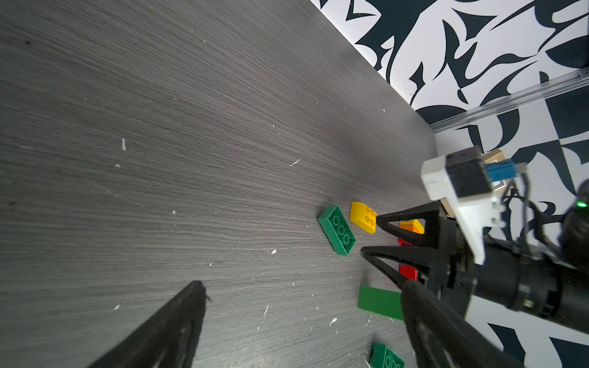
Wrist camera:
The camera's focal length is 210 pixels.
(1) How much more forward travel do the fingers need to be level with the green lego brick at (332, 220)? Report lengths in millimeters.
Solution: 174 mm.
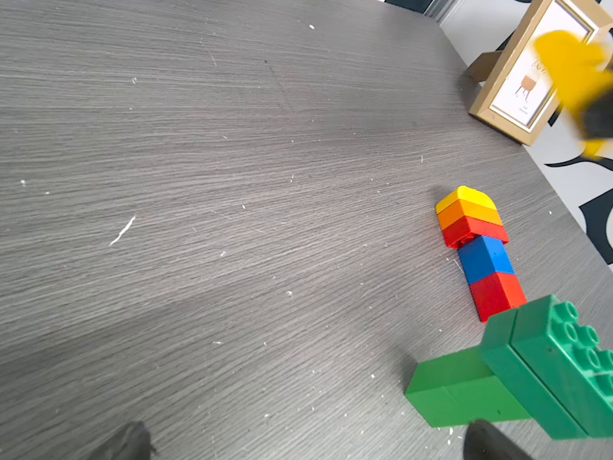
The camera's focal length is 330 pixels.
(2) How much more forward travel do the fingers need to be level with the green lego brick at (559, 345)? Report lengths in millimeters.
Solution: 62 mm.
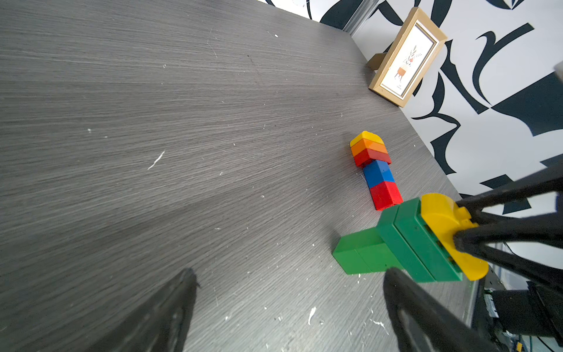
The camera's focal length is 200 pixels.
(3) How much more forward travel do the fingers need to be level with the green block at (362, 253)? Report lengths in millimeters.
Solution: 88 mm.
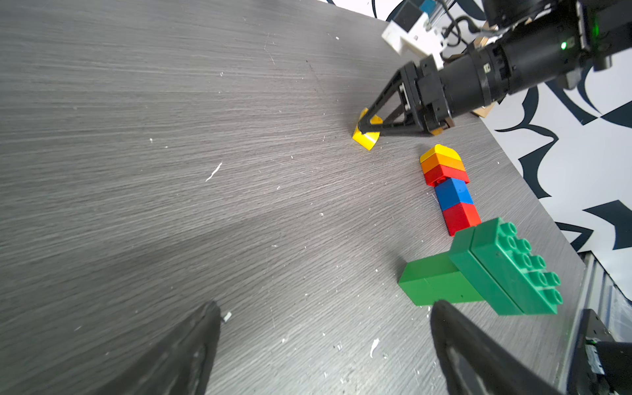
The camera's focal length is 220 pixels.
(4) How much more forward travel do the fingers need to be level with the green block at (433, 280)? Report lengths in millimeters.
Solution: 87 mm.
